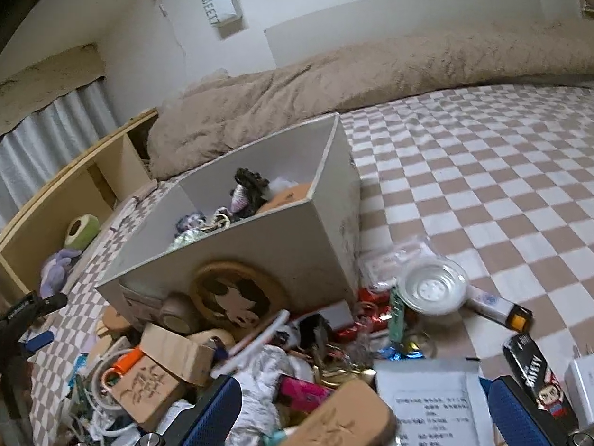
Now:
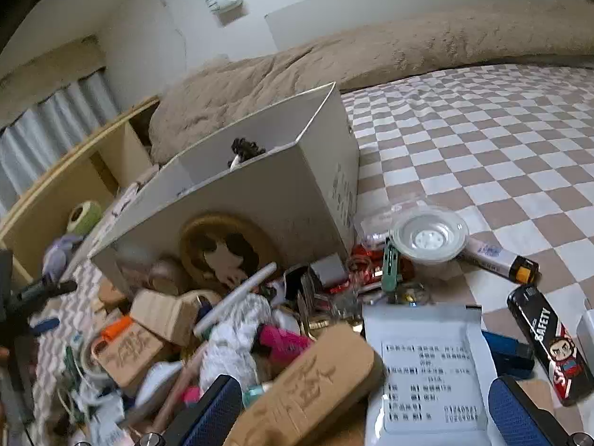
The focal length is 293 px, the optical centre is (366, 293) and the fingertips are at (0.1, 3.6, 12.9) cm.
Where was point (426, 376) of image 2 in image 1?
[432, 425]
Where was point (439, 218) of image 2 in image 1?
[441, 268]
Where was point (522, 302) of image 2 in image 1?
[516, 350]
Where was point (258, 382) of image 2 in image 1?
[280, 427]
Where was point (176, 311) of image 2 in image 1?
[192, 354]
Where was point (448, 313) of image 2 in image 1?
[450, 365]
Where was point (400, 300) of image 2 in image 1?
[406, 348]
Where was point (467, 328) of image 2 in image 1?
[466, 378]
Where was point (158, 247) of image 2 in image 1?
[168, 285]
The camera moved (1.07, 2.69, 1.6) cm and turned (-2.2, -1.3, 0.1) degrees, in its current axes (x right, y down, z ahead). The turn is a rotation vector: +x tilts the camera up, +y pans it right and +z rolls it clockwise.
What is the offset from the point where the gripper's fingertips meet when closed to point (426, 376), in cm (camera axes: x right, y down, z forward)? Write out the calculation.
In image 1: (432, 425)
Lens distortion: too large to triangulate
Depth by eye ≈ 12.6 cm
Right of the camera ≈ 2.7 cm
Down from the camera ≈ 3.7 cm
From the fingertips = (right, down, depth) - fingertips = (2.7, 3.7, 12.6) - (0.1, 3.6, 12.9) = (2.6, 0.1, -0.3) cm
Would closing now pinch that exact spot? maybe
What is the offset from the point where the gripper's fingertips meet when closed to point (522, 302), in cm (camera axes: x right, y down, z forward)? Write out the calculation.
In image 1: (516, 350)
Lens distortion: too large to triangulate
Depth by eye ≈ 16.5 cm
Right of the camera ≈ 9.7 cm
Down from the camera ≈ 0.6 cm
From the fingertips = (right, down, depth) - fingertips = (9.7, 0.6, 16.5) - (0.1, 3.6, 12.9) = (9.6, -3.0, 3.6) cm
Would closing now pinch that exact spot? no
